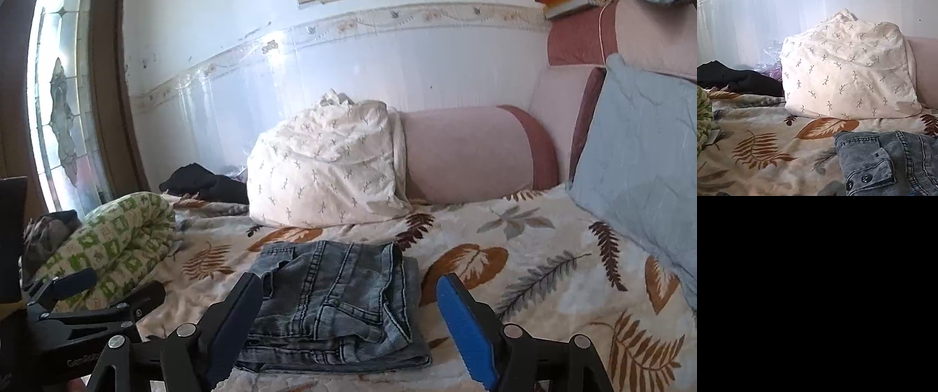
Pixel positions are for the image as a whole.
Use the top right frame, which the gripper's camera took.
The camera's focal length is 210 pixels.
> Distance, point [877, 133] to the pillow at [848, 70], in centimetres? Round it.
About 23 cm.
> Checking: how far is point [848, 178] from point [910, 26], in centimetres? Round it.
About 79 cm.
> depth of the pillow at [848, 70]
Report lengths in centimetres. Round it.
About 53 cm.
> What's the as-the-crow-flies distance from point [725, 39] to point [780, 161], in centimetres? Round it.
About 79 cm.
